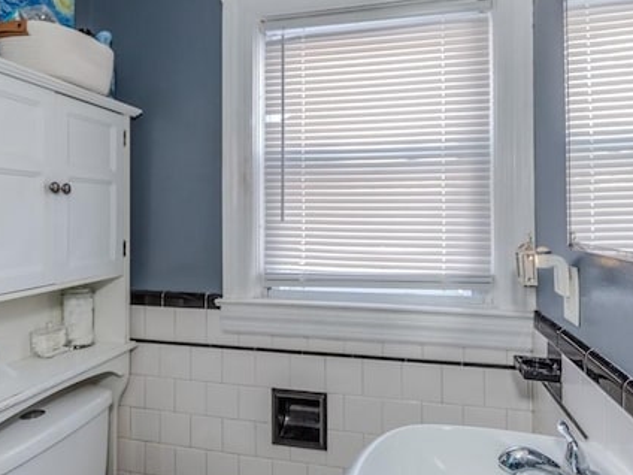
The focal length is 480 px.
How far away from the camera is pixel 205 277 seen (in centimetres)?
168

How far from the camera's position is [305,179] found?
160 centimetres

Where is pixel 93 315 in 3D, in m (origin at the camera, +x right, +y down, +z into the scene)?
(-0.79, 0.28, 1.68)

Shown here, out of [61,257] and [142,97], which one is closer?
[61,257]

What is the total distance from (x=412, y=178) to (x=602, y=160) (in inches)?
26.3

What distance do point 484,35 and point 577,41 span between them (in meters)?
0.52

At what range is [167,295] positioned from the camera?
1699 millimetres

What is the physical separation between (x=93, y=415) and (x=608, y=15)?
1.63 m

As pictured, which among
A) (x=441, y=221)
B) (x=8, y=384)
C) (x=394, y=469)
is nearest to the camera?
(x=394, y=469)

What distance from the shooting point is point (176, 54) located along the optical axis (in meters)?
1.68

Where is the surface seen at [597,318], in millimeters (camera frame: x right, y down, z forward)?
(529, 151, 944)

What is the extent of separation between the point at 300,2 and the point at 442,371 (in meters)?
1.26

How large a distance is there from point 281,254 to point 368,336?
15.4 inches

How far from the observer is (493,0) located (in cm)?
144

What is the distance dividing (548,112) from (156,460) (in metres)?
1.68

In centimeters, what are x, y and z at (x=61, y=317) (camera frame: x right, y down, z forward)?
(-88, 27, 163)

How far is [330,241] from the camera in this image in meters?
1.59

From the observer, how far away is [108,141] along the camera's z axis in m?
1.57

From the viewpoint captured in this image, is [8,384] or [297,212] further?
[297,212]

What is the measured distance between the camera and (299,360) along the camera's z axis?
1.59 meters

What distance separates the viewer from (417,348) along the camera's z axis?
4.97 ft

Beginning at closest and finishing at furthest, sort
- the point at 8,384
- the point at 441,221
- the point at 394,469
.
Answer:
the point at 394,469 < the point at 8,384 < the point at 441,221
